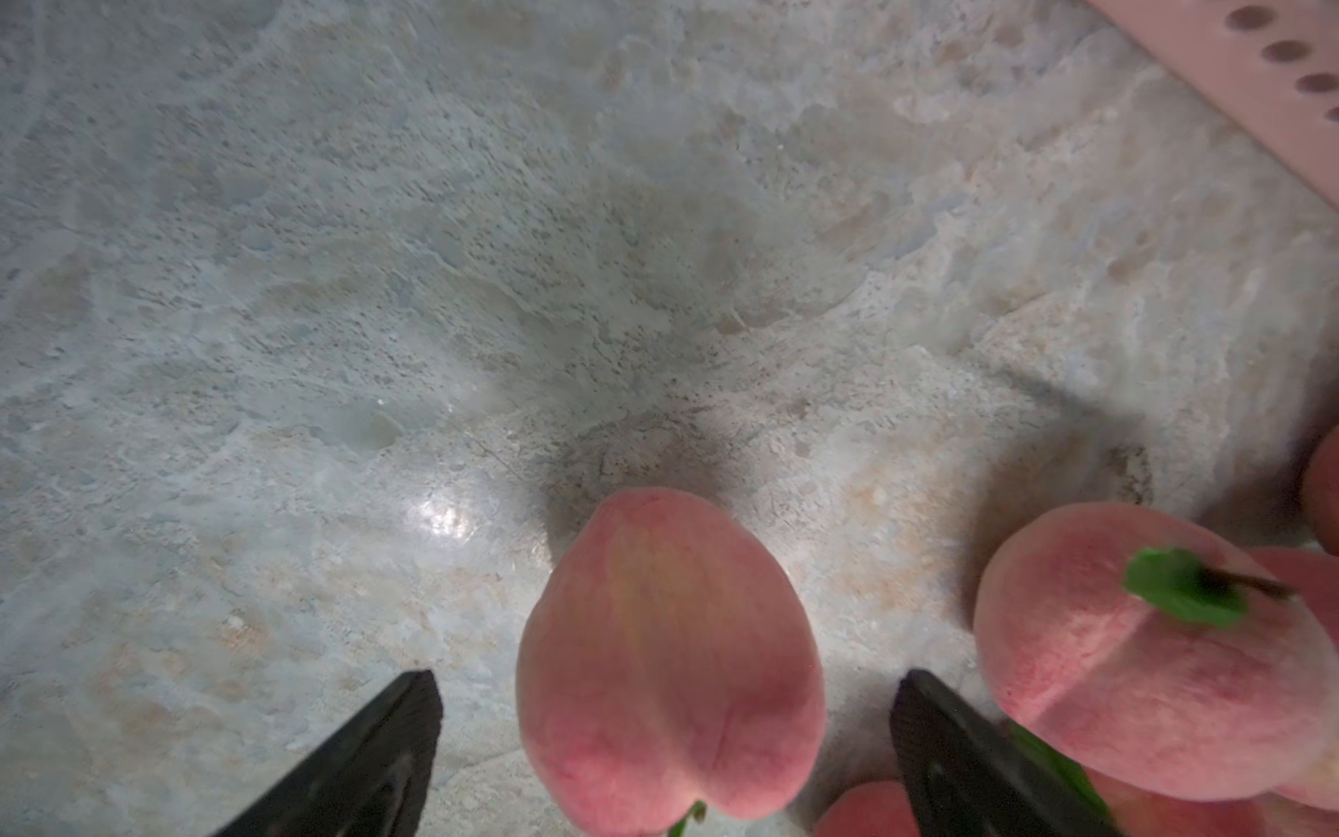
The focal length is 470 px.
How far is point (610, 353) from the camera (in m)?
0.138
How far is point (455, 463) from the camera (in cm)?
14.0
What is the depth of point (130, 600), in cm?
14.1
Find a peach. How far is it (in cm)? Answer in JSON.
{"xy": [667, 667], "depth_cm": 9.2}
